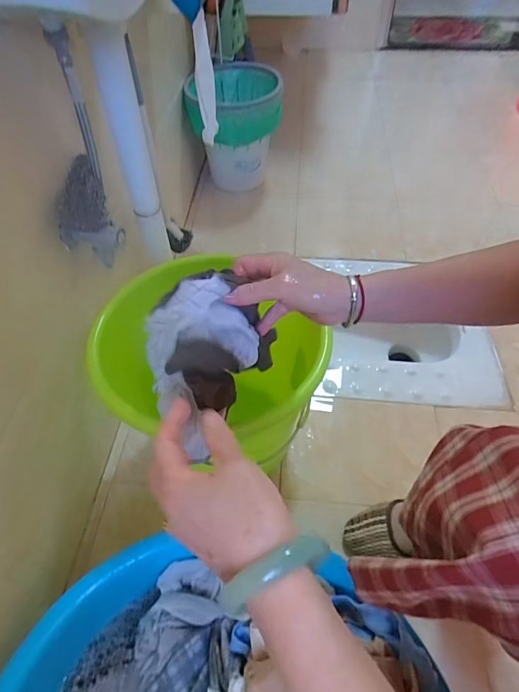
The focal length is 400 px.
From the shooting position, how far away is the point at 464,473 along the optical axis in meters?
0.291

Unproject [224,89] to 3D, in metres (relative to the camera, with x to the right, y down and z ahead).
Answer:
(-0.095, -0.694, 1.083)

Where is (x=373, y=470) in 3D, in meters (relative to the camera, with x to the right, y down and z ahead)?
(0.204, 0.222, 0.716)

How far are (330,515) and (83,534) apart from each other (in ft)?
1.339

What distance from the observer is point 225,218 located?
4.035 feet

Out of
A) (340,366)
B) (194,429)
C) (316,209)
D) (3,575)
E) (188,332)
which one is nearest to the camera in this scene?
(188,332)

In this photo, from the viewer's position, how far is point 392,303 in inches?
15.27

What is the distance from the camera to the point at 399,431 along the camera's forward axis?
771 millimetres

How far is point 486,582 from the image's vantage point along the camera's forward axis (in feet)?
0.777

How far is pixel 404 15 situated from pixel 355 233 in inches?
64.06

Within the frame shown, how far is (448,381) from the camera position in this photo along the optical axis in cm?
83.2

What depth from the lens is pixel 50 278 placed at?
68.6cm

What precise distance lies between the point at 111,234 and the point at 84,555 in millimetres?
503

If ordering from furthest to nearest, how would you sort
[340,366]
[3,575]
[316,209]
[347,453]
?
[316,209]
[340,366]
[347,453]
[3,575]

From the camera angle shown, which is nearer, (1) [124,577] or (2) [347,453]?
(1) [124,577]

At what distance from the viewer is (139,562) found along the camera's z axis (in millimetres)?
505

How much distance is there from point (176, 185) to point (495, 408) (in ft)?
3.287

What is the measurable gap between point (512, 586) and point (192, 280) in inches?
12.83

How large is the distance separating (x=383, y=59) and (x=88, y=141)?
172.9 centimetres

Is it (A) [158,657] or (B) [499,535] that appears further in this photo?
(A) [158,657]

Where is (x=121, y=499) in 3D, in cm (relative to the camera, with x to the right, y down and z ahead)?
(-24.2, 26.9, 70.0)

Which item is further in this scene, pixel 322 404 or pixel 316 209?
pixel 316 209

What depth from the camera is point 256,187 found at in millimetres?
1192
